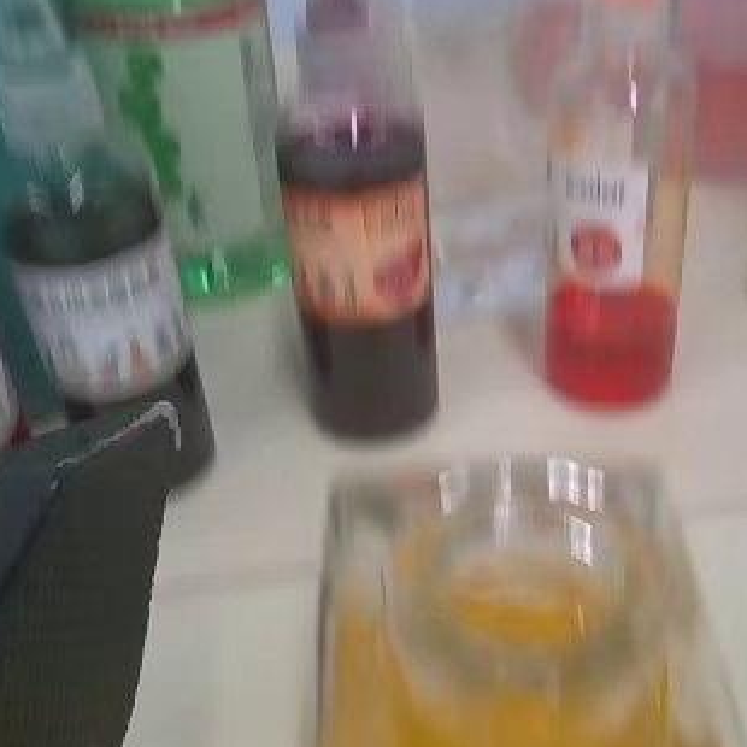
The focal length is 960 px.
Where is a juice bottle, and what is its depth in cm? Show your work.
Location: (618, 131)
Edge pixels: (548, 135), (690, 136)
Size in pixels = √((690 - 548)² + (136 - 135)²) = 142 px
Real size ≈ 3.7 cm
Distance from the camera = focal length × real size / size in pixels = 960 × 3.7 / 142 = 25.0 cm
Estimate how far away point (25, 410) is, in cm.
23.6
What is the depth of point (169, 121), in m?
0.292
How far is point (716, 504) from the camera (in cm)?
25.0
